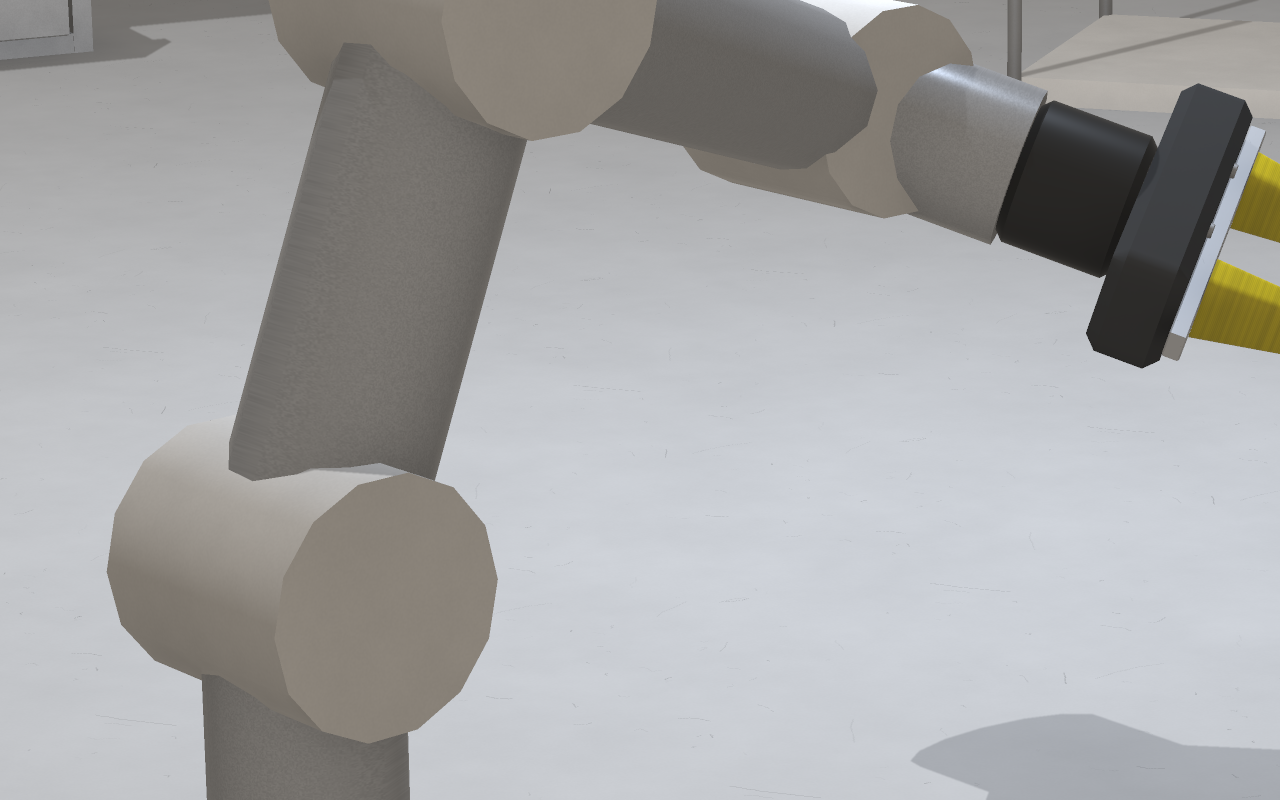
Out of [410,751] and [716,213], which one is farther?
[716,213]

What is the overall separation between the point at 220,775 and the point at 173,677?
45.2 cm

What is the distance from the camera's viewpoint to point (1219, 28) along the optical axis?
2.736 m

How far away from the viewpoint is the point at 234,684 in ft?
3.704

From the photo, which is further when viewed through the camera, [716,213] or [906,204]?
[716,213]

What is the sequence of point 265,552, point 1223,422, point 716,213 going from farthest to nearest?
point 716,213 → point 1223,422 → point 265,552

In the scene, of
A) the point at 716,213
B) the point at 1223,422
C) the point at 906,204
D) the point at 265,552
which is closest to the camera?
the point at 265,552

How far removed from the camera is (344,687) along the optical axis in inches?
43.73

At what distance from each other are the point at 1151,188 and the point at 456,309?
0.372 m

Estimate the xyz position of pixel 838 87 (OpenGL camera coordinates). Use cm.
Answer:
(6.3, 9.9, -138.5)

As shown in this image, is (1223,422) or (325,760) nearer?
(325,760)

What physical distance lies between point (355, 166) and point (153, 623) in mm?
132

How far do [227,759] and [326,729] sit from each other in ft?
0.131

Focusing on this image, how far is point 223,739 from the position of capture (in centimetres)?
113.6

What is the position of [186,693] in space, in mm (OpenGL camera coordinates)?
(-163, -106, -1571)

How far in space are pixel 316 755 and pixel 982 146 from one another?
40.0 centimetres

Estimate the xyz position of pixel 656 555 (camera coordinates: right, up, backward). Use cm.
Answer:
(0.7, -6.1, -172.6)

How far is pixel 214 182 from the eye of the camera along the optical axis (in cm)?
241.4

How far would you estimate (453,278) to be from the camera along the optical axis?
3.684ft

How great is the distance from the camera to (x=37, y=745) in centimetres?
151.9

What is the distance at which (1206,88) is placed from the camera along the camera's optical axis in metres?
1.469

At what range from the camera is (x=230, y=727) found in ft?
3.719

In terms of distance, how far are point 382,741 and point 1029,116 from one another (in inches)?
15.67
